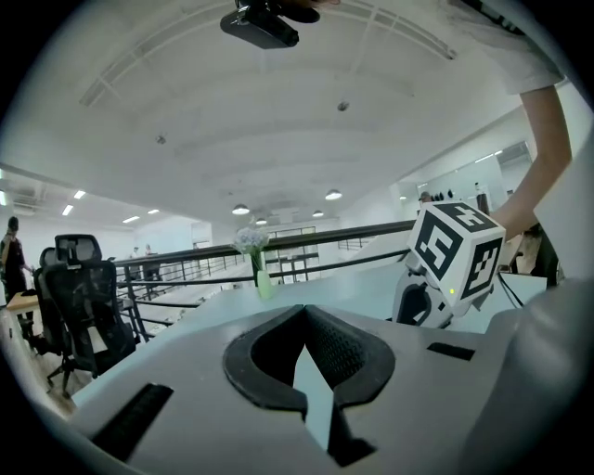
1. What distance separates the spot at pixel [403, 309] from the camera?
Roughly 0.192 metres from the viewpoint.
